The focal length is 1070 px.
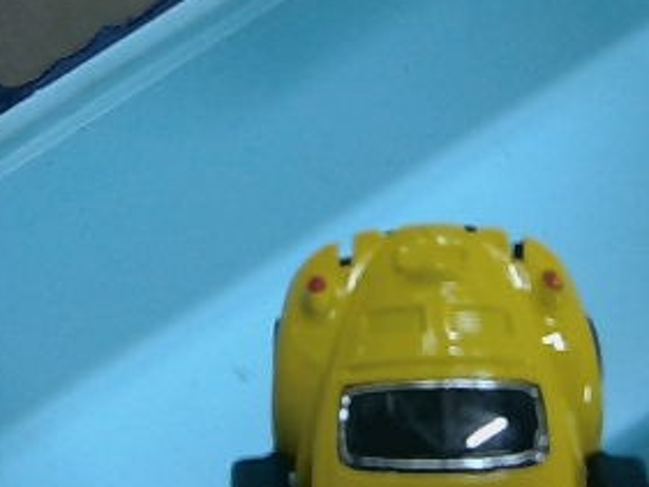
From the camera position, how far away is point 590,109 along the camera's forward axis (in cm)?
29.3

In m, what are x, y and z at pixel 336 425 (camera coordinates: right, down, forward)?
(0.002, 0.023, 0.139)

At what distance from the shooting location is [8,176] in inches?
11.59

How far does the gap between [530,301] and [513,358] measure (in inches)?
0.45

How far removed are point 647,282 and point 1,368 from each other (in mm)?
184

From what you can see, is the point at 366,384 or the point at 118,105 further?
the point at 118,105

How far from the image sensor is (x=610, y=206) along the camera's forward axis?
300mm

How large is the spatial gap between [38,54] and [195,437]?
11.7 centimetres

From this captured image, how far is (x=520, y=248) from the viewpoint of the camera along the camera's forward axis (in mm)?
158

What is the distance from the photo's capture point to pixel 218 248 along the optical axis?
0.301 metres

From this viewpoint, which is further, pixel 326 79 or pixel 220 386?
pixel 220 386

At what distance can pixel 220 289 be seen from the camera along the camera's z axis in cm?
30.4

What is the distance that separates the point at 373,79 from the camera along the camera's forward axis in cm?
29.0

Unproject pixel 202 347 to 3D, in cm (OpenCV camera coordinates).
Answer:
(-3.4, 2.9, 30.8)

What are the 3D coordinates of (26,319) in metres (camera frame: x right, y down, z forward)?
(-0.083, 0.021, 0.304)

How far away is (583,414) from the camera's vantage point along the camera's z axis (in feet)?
0.490

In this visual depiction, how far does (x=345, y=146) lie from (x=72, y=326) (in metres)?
0.091

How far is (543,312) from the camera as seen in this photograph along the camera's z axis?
0.497 feet

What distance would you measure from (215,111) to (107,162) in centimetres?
3.3

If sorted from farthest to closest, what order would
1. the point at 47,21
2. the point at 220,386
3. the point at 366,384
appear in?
1. the point at 220,386
2. the point at 47,21
3. the point at 366,384

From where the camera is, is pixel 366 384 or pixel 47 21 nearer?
pixel 366 384

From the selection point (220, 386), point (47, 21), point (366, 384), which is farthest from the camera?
point (220, 386)
